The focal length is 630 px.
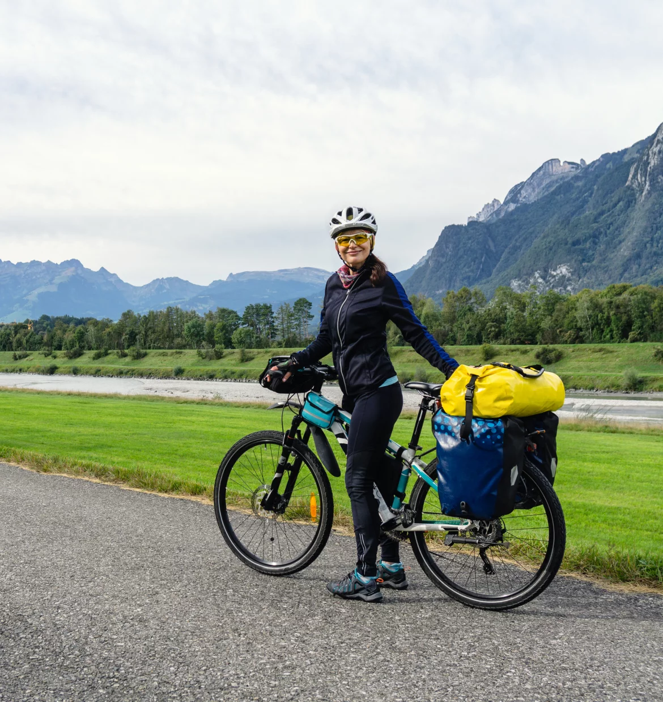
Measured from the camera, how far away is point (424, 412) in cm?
392

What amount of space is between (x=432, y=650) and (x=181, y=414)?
66.1 ft

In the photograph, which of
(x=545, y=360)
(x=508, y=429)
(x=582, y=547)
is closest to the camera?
(x=508, y=429)

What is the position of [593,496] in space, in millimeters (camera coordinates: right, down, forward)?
(3375, 1883, 8188)

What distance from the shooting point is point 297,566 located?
13.9 feet

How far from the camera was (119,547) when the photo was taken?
185 inches

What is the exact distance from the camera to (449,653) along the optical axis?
119 inches

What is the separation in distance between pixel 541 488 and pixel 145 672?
7.21 ft

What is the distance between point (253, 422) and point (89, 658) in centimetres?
1751

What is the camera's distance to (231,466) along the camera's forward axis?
181 inches

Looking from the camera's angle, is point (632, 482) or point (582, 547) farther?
point (632, 482)

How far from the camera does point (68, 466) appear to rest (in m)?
8.23

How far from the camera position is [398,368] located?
77125 mm

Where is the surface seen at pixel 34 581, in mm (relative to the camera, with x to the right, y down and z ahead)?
(-1847, 1432, 3943)

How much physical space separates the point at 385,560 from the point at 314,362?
1.41m

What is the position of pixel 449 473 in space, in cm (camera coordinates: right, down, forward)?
(66, 69, 355)

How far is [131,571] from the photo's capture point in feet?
13.6

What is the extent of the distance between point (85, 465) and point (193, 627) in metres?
5.58

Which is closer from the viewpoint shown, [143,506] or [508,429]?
[508,429]

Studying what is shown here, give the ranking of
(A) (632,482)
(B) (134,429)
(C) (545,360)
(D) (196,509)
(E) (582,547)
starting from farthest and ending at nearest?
(C) (545,360)
(B) (134,429)
(A) (632,482)
(D) (196,509)
(E) (582,547)

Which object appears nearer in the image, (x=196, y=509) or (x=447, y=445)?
(x=447, y=445)

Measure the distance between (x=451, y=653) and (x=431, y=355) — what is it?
5.50 feet

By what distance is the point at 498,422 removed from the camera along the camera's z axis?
3410 millimetres
